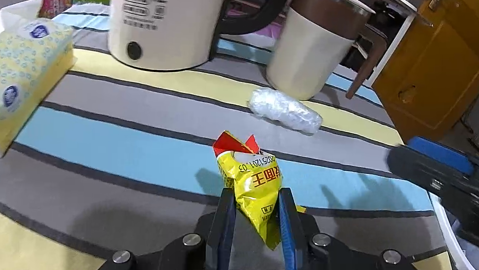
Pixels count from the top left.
### need width of the yellow wrapper at pixel (255, 177)
2.3 cm.

### Tell me the actual length of the yellow wrapper at pixel (255, 177).
[A] 5.2 cm
[B] 3.3 cm
[A] 5.2 cm

### What depth does the camera see the yellow wrapper at pixel (255, 177) at?
[A] 20.9 cm
[B] 38.6 cm
[C] 11.4 cm
[C] 11.4 cm

